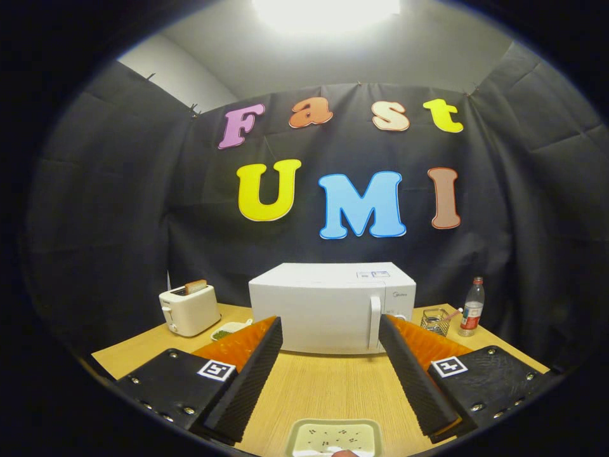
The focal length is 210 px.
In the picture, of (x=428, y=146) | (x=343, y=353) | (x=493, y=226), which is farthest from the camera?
(x=428, y=146)

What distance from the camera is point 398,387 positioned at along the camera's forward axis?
0.870ft

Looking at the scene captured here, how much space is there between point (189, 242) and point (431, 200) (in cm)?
115.1

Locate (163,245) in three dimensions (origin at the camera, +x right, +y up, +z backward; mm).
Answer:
(-758, -90, -923)

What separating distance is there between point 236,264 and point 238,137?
2.443 feet

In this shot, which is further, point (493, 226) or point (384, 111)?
point (384, 111)

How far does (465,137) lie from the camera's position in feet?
2.259

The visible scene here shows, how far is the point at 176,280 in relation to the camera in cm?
95.6

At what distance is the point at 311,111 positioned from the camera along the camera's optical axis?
2.954 ft

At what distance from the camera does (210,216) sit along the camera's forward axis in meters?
0.945

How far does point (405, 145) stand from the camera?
77.2 cm

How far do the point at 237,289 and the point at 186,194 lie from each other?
0.625 m

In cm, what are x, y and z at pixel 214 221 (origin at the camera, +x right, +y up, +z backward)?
(-43.9, 4.3, -93.9)

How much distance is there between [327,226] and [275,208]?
0.786ft

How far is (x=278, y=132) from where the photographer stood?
3.045 feet

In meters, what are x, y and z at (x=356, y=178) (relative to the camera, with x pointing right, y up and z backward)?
(0.210, 0.238, -0.815)

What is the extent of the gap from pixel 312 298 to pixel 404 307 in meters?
0.211

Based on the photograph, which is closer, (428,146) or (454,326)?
(454,326)

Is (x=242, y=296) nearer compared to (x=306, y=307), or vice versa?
(x=306, y=307)

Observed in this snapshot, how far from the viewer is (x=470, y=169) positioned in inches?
26.62

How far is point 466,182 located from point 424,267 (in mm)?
479

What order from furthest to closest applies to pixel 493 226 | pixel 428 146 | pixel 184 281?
pixel 184 281, pixel 428 146, pixel 493 226

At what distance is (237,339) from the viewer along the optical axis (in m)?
0.103
